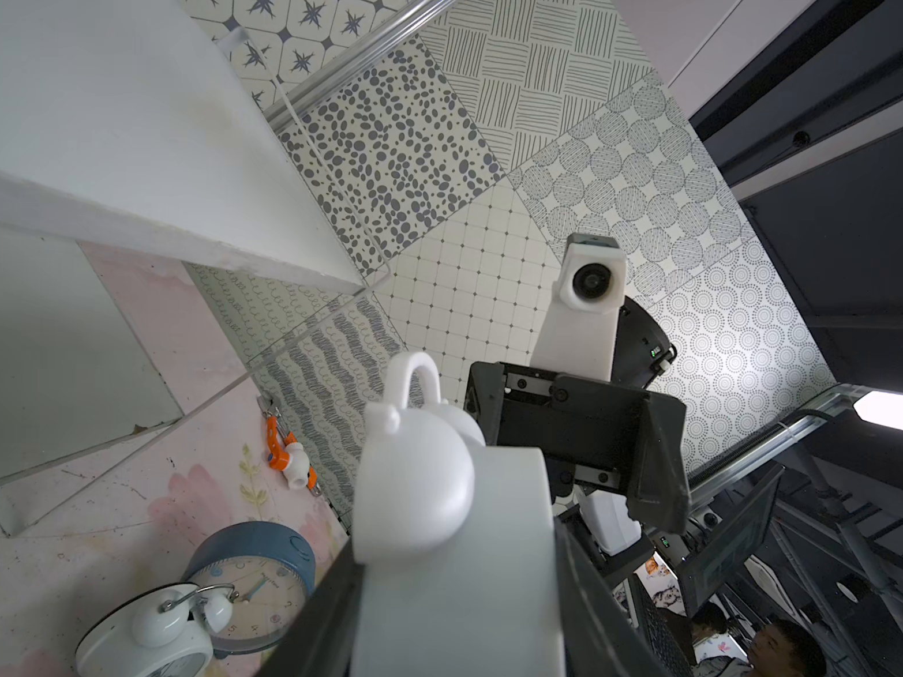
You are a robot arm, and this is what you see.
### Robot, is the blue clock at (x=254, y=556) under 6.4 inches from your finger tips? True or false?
False.

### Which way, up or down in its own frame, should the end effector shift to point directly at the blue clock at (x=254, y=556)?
Down.

